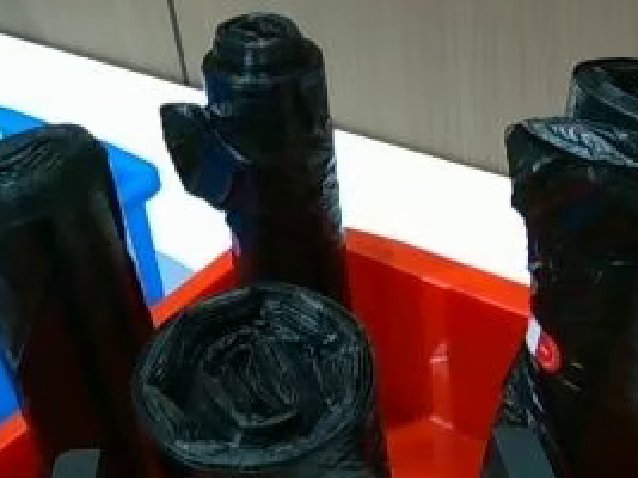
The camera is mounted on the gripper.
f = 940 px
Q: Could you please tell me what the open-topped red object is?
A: It is a red plastic bin or crate.
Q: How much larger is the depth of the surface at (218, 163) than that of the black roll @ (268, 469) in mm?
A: 150 mm
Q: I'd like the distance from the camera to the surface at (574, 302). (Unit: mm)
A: 244 mm
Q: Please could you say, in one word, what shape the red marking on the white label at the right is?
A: Round
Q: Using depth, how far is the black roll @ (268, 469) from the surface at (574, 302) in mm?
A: 124 mm
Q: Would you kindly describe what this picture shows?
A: Several rolls of black plastic bags stand upright in a red plastic container, with a blue plastic object, a white surface and a greyish-brown panel behind them.
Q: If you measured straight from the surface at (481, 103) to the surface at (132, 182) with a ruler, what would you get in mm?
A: 197 mm
